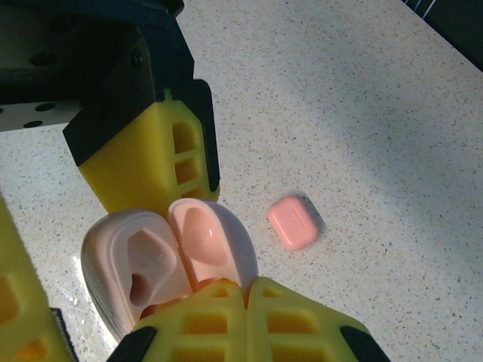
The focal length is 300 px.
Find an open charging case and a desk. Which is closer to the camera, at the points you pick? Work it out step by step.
Open charging case: at (143, 264), depth ≈ 8.2 cm
Desk: at (362, 113), depth ≈ 38.8 cm
Compare the depths: 8.2 < 38.8
Closer to the camera: open charging case
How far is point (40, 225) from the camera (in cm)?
36.7
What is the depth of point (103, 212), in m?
0.367
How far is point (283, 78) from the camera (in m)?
0.412
